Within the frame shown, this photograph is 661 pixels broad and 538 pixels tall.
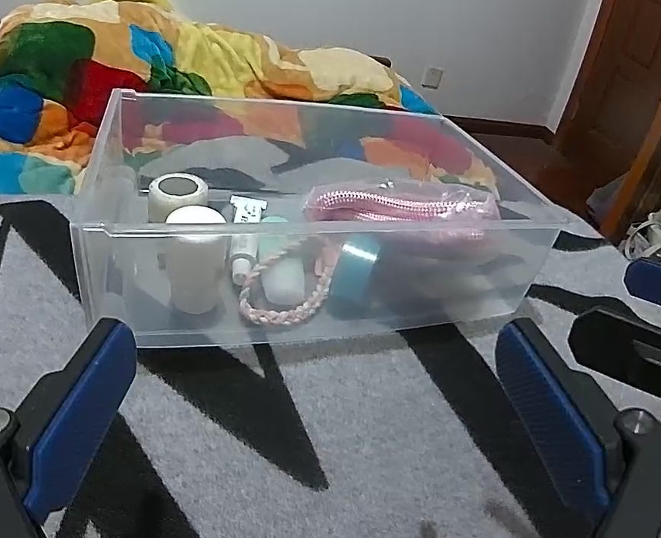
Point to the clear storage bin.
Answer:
(317,303)

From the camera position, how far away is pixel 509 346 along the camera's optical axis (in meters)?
0.11

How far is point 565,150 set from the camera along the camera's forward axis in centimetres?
228.1

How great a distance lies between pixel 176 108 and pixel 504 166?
224mm

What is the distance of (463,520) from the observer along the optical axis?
0.561 ft

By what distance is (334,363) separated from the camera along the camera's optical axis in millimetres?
231

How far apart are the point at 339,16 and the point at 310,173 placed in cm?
159.4

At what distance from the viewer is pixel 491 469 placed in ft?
0.63

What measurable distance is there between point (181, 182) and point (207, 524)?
20.8cm

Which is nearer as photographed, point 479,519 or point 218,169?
point 479,519

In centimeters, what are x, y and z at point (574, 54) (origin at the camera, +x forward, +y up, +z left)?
(209.3, 111.4, -135.8)

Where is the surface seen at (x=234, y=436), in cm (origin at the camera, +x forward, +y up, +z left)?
(18.6, -7.2, 4.0)

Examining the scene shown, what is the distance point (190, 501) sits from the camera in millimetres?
158

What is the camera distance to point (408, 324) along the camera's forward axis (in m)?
0.26

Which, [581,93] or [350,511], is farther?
[581,93]

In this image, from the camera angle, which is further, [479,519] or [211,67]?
[211,67]

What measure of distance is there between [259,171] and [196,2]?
147.5 cm

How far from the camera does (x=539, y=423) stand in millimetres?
90
